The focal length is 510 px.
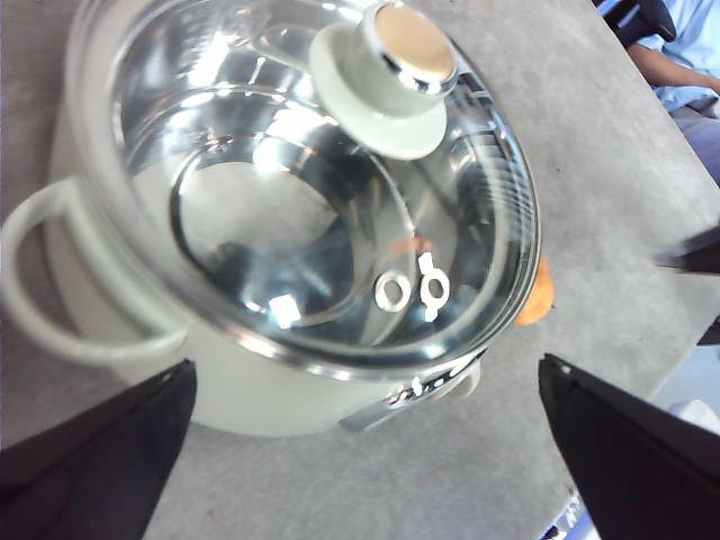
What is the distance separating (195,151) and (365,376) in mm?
184

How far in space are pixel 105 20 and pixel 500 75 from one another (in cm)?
50.5

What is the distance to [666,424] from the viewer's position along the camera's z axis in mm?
93

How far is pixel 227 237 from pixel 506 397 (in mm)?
255

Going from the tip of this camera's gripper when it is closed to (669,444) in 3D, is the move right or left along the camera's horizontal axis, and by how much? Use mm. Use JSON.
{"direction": "right", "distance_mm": 51}

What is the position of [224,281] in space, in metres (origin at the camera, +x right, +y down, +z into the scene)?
(-0.084, 0.007, 0.299)

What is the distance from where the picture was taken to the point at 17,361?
265 millimetres

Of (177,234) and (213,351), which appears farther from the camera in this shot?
(177,234)

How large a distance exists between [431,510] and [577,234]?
350 mm

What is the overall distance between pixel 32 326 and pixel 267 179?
19.7 cm

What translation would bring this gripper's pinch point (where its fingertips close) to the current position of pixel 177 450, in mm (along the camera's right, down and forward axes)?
(-45, 15, -13)

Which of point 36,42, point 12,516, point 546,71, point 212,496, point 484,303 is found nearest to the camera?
point 12,516

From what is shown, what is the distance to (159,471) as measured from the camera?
0.366ft

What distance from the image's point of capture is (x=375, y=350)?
0.695 feet

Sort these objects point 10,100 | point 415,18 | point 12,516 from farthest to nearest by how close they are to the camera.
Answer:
1. point 10,100
2. point 415,18
3. point 12,516

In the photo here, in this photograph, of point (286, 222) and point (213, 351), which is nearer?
point (213, 351)

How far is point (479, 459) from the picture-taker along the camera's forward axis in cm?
37.7

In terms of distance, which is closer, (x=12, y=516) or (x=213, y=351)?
(x=12, y=516)

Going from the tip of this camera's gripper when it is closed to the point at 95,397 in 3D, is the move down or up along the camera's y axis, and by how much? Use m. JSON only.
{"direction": "down", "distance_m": 0.041}

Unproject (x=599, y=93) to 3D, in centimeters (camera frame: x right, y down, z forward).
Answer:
(32.8, -25.2, 73.1)

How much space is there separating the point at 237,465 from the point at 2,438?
11.7cm

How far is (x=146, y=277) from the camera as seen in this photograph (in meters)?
0.181

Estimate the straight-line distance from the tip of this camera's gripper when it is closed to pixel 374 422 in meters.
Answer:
0.140

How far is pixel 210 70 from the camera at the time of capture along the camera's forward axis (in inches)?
10.96

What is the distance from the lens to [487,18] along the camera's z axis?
0.663 metres

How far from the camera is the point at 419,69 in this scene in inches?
7.98

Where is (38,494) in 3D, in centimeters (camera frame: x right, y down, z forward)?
(-5.0, 3.4, 7.7)
